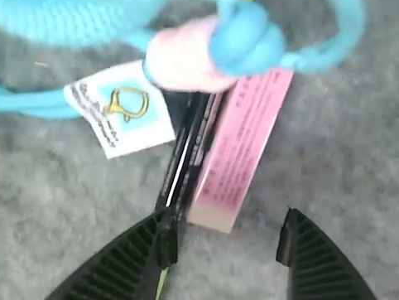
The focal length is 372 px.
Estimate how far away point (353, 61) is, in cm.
12.9
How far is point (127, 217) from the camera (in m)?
0.140
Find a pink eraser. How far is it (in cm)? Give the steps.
Pixel: (240, 160)
Endpoints: (215, 137), (261, 156)
Apparent span = sqrt((261 - 215)^2 + (156 - 137)^2) = 50 px
Actual span: about 1.6 cm
Depth = focal length * actual span / apparent span = 372 * 1.6 / 50 = 11.9 cm
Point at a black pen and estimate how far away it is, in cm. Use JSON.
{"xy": [186, 160], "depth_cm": 12.7}
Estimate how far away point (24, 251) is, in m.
0.142
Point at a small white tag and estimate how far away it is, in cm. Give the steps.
Pixel: (116, 112)
Endpoints: (104, 71), (136, 150)
Apparent span = sqrt((136 - 104)^2 + (150 - 71)^2) = 85 px
Actual span: about 2.9 cm
Depth = focal length * actual span / apparent span = 372 * 2.9 / 85 = 12.7 cm
